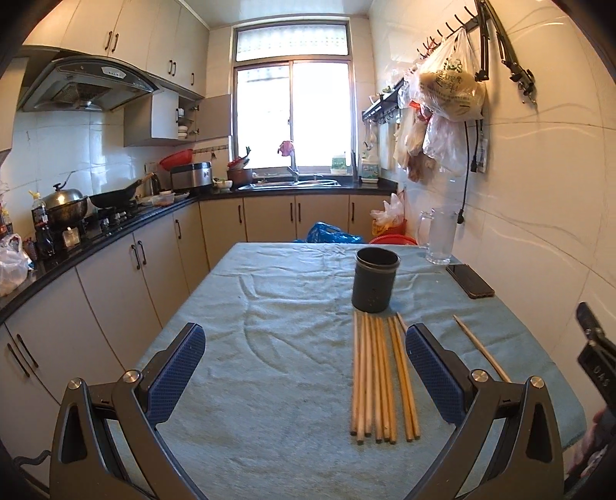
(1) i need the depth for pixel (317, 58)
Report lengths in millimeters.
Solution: approx. 1654 mm
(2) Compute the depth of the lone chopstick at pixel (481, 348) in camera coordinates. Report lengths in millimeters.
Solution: approx. 286 mm
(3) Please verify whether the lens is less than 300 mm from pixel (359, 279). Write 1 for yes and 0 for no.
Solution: 0
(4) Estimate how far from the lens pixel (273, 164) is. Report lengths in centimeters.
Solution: approx. 208.5 cm
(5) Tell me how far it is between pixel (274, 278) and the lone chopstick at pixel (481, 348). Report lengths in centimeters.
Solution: approx. 45.3 cm
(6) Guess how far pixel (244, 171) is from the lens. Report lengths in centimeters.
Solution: approx. 183.7 cm
